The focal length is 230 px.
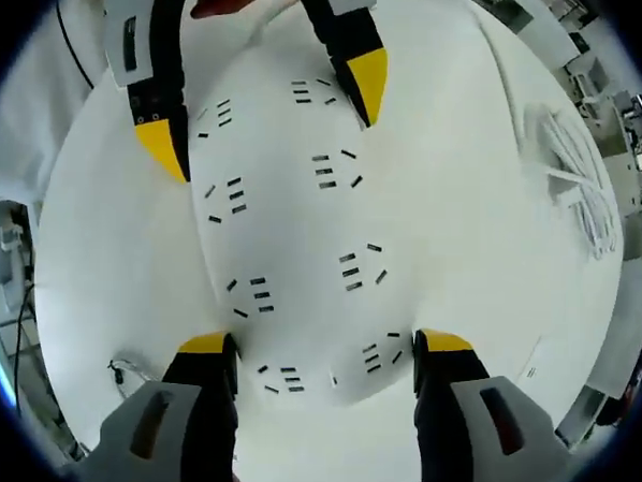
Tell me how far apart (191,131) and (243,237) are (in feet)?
0.21

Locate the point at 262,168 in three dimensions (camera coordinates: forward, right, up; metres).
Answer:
(0.093, -0.026, 0.032)

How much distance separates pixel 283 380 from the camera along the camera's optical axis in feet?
0.32

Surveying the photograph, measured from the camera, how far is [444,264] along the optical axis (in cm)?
12.6

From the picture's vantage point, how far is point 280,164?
93mm

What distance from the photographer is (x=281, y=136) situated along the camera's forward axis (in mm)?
93

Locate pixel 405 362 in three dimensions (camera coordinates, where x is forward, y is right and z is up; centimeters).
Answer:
(10.2, 4.4, -6.4)

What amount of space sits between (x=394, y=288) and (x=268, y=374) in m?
0.08

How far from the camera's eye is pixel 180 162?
3.86 inches

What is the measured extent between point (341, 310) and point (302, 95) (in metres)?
0.10

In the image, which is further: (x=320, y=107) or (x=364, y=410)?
(x=364, y=410)

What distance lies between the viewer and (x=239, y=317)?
9.9 cm

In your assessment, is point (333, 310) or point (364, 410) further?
point (364, 410)

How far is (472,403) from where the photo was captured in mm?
42

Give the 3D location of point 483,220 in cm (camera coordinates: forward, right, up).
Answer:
(12.8, 11.3, 1.4)

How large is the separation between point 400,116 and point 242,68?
0.338 feet

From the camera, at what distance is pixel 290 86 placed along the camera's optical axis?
9.4 cm

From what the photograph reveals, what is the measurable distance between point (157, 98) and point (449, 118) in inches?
6.96

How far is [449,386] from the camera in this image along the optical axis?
0.05m

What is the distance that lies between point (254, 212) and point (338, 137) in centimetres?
5.2

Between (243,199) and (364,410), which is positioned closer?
(243,199)
